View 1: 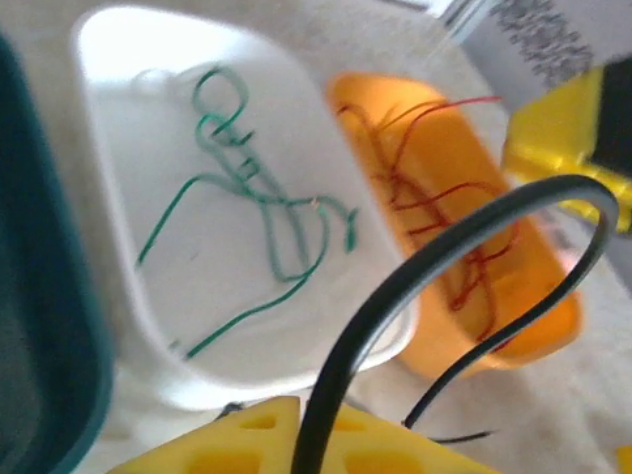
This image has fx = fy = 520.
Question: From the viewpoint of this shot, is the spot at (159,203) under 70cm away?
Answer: yes

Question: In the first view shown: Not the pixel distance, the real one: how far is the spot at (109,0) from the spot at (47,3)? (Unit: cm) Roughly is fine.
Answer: about 5cm

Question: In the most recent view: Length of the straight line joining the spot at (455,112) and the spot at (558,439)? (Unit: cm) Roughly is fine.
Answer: about 28cm

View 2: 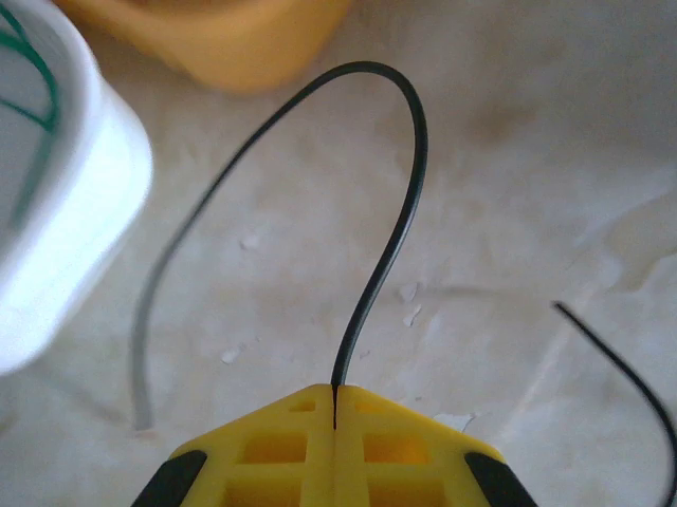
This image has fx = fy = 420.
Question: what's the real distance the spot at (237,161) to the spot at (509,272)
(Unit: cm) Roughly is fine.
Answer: about 13cm

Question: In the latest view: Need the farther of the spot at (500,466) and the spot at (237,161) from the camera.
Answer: the spot at (237,161)

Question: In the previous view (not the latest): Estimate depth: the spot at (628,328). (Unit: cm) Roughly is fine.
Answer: about 54cm

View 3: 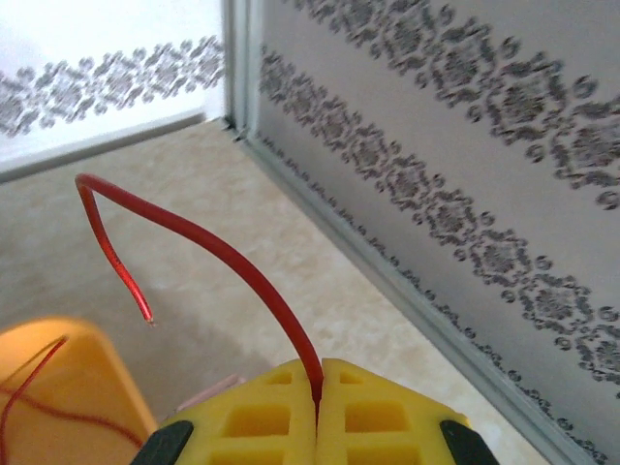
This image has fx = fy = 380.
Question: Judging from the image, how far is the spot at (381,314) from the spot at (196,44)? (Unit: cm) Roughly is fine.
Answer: about 40cm

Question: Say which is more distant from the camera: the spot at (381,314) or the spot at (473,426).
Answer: the spot at (381,314)

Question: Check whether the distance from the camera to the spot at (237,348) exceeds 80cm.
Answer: no

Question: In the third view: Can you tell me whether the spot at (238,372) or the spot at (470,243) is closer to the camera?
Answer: the spot at (238,372)

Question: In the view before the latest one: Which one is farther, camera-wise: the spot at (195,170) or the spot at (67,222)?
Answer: the spot at (195,170)

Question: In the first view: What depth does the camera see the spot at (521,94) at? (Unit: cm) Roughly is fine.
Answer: about 74cm

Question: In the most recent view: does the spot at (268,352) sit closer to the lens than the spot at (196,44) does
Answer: yes

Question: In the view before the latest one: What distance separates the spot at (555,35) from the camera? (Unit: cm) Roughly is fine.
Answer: about 19cm

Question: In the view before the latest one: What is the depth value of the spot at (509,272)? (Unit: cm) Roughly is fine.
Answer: about 17cm

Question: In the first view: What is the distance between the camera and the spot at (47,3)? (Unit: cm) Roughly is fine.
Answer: about 36cm

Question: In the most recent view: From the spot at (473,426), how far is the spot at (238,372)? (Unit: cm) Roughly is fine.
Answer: about 21cm

